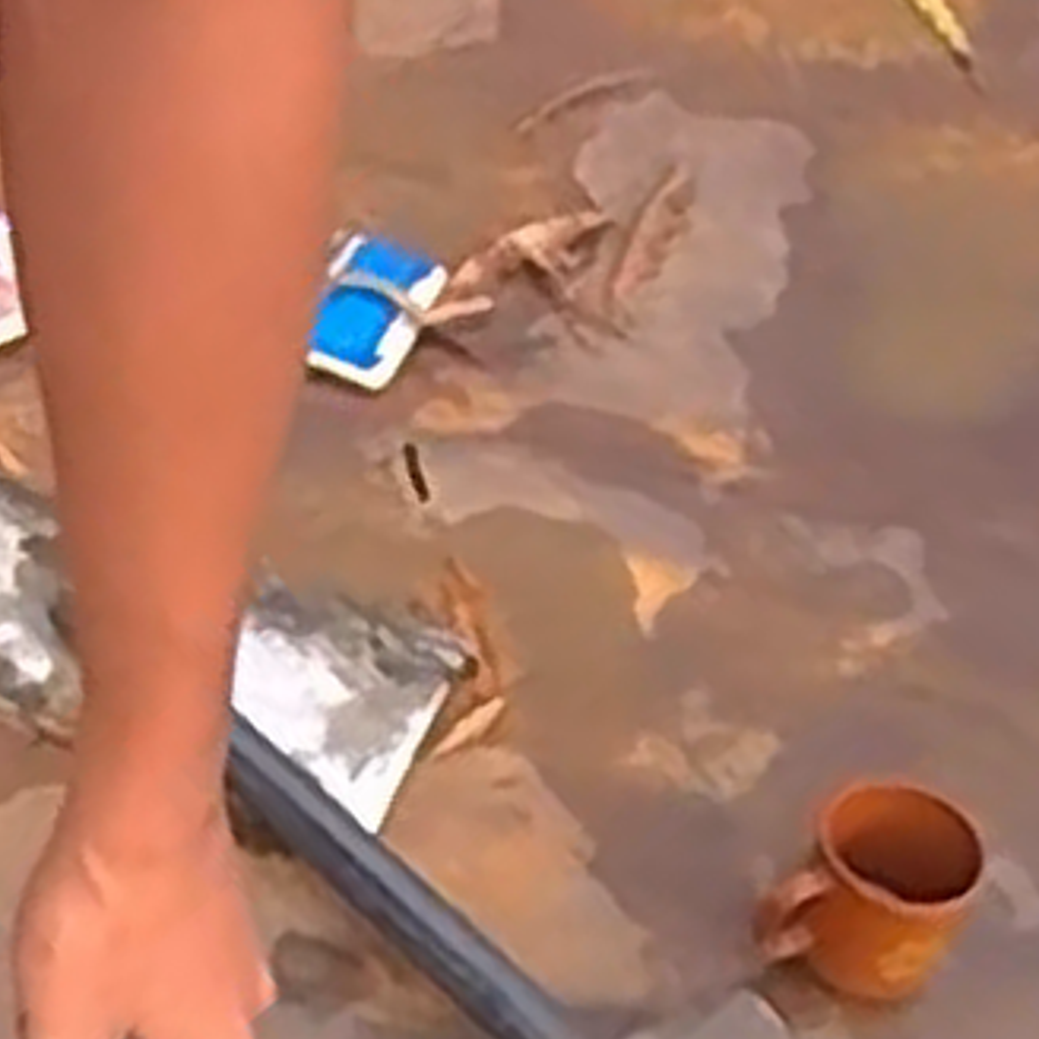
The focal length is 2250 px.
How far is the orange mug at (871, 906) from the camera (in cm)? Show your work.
Edges: (928, 789), (819, 990)
Physical span ≈ 11.2 cm
Apparent span = √((928 - 819)² + (990 - 789)²) = 229 px
Distance = focal length × physical span / apparent span = 2250 × 11.2 / 229 = 110.0 cm
